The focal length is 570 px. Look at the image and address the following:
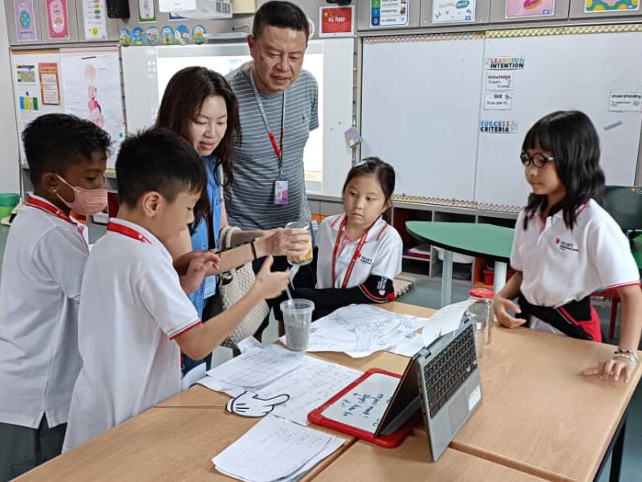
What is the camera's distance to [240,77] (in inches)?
83.9

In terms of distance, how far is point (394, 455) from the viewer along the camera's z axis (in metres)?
1.10

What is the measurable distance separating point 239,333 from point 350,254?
0.48m

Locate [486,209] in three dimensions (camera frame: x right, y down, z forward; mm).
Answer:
(1203, -230, 4133)

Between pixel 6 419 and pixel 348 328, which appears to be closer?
pixel 6 419

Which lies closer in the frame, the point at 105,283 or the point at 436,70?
the point at 105,283

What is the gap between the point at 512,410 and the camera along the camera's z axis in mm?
1255

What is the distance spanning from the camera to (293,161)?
2.30 meters

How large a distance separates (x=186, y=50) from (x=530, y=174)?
4.20 m

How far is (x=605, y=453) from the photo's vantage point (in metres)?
1.18

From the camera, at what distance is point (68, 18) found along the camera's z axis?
5949mm

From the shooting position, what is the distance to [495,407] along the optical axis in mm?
1270

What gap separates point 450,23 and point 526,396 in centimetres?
330

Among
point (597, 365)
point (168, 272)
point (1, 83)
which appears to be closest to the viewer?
point (168, 272)

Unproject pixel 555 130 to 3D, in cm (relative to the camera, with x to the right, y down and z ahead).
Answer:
(67, -31, 162)

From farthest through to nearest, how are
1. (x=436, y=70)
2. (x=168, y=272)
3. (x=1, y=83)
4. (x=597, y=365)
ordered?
(x=1, y=83) > (x=436, y=70) > (x=597, y=365) > (x=168, y=272)

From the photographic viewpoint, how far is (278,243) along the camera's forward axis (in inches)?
68.8

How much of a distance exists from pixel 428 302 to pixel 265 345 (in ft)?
8.51

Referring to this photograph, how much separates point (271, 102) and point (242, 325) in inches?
33.5

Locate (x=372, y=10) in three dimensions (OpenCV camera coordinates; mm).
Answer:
(385, -1718, 4238)

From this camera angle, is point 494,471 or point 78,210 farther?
point 78,210

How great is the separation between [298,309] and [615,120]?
3023 mm

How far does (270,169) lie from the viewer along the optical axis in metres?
2.21
